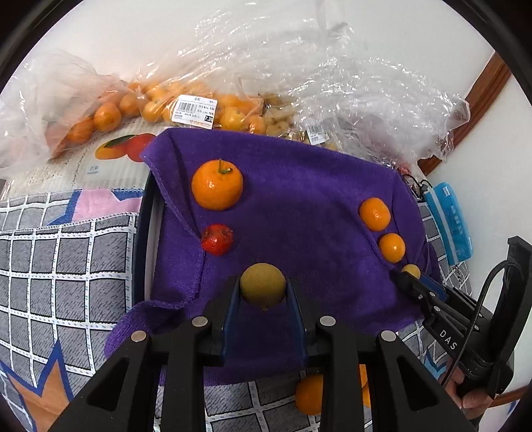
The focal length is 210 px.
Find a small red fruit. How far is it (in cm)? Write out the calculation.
Position in the image: (217, 238)
Opposite edges: (211, 254), (223, 225)
Apparent size = √((223 - 211)² + (254 - 225)²) = 31 px
True size ≈ 2.3 cm
Depth = focal length · true size / apparent size = 210 · 2.3 / 31 = 15.6 cm
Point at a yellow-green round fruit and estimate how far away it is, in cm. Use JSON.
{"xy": [263, 285], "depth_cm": 10.9}
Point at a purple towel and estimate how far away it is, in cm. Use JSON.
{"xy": [299, 206], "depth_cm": 20.7}
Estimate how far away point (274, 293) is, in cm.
11.0
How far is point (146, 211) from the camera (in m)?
0.13
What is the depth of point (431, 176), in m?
0.47
